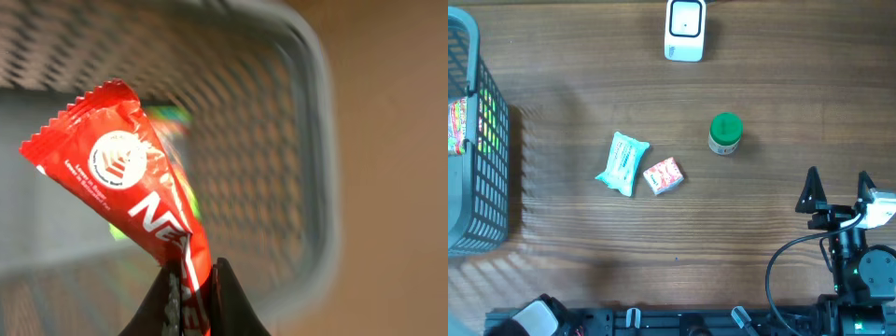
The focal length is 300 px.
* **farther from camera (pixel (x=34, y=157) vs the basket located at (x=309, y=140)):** the basket located at (x=309, y=140)
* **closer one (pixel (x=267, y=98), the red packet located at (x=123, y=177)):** the red packet located at (x=123, y=177)
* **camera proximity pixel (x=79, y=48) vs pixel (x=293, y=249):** pixel (x=79, y=48)
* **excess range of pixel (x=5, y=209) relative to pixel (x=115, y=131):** 25.9 centimetres
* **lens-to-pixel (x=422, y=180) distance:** 51.3 centimetres
